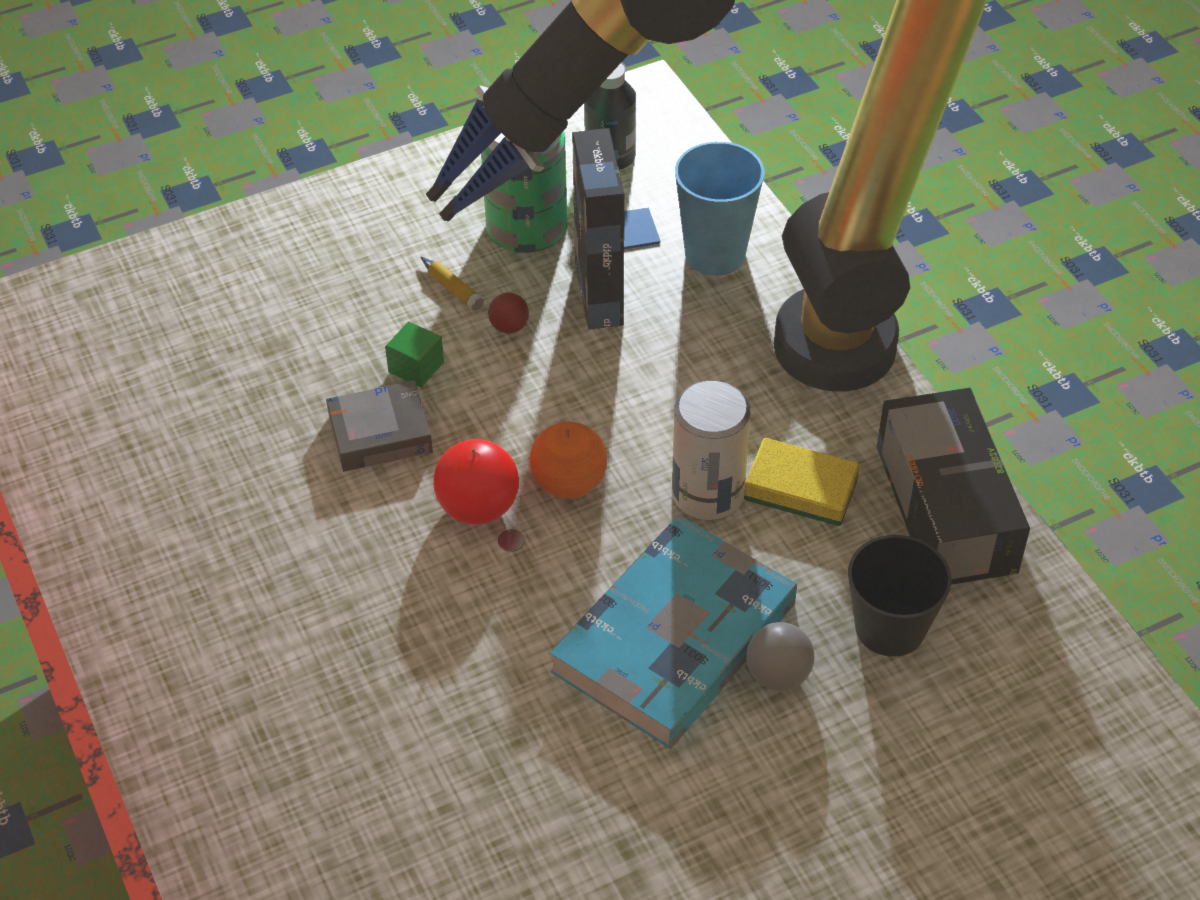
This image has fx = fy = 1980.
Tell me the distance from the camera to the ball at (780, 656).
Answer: roughly 162 cm
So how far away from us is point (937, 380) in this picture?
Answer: roughly 282 cm
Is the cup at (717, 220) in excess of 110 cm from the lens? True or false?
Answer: true
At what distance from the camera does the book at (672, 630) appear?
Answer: roughly 167 cm
